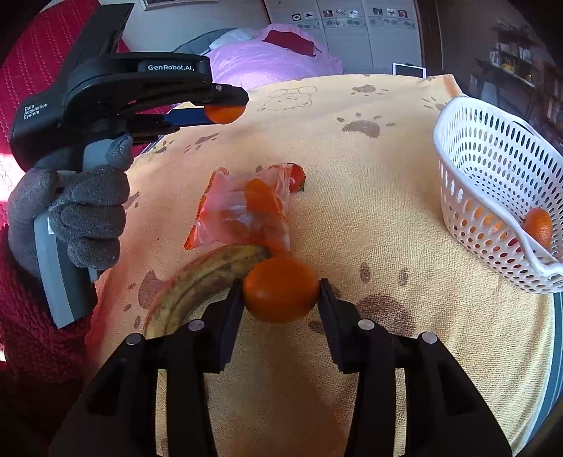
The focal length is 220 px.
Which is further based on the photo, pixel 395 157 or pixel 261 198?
pixel 395 157

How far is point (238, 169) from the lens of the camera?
24.2 centimetres

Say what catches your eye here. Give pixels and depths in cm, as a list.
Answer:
- banana (197,281): 13.8 cm

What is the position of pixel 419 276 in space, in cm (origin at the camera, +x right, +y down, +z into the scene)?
(9.5, 3.1, 12.2)

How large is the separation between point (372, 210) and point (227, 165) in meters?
0.176

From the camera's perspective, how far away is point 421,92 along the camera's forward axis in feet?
0.832

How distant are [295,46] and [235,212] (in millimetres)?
1789

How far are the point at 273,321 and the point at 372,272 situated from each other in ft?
0.238

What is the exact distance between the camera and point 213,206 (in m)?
0.150

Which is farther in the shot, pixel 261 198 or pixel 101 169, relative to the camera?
pixel 261 198

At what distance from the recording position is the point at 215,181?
0.519 feet

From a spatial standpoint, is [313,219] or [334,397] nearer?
[334,397]

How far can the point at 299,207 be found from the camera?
185 millimetres

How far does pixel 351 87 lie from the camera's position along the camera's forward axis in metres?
0.321

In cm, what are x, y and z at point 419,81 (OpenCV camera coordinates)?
(27.1, -28.7, 27.6)

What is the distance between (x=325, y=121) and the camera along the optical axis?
0.252 meters

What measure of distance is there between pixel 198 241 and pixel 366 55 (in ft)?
12.458

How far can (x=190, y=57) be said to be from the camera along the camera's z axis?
0.284 ft
